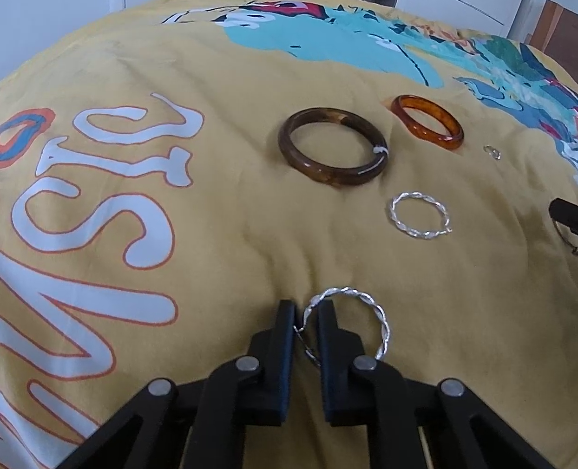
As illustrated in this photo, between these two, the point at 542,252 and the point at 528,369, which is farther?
the point at 542,252

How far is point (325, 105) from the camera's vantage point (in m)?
0.212

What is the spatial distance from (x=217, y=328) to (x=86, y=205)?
0.097m

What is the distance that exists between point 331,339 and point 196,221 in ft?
0.266

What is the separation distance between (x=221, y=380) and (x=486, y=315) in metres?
0.133

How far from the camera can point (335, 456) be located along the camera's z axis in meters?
0.078

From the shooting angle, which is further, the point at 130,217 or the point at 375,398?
the point at 130,217

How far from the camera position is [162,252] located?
116mm

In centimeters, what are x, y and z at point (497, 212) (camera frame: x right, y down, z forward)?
(15.5, -1.7, 17.1)

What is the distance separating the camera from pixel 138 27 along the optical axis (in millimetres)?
345

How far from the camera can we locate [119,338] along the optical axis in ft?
0.292

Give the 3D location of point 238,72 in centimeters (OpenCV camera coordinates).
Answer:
(-4.9, -14.9, 23.1)

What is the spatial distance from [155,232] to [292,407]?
95 millimetres

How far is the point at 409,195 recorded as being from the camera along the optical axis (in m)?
0.168

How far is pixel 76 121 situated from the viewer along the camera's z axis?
0.536 feet

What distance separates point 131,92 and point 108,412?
22.7 cm

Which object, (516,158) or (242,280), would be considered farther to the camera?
(516,158)

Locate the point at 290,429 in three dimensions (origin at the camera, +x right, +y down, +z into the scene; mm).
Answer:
(0, 69, 84)

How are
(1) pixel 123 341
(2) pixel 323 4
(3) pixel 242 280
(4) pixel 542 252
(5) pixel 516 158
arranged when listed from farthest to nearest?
(2) pixel 323 4 > (5) pixel 516 158 > (4) pixel 542 252 > (3) pixel 242 280 > (1) pixel 123 341

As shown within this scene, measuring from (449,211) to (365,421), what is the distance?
14.6cm

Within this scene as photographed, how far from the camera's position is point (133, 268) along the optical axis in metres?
0.109

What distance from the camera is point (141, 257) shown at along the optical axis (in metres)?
0.113

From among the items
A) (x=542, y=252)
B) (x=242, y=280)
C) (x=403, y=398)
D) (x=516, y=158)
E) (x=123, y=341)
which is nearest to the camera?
(x=403, y=398)
